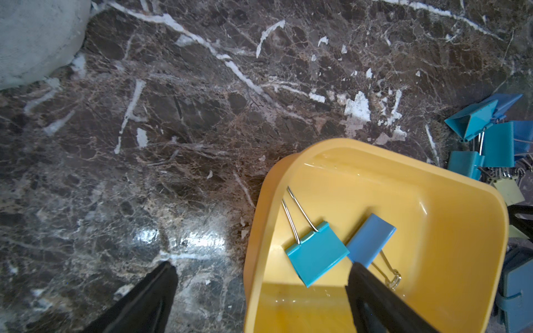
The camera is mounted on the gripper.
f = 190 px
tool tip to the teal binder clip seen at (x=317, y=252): 4 inches
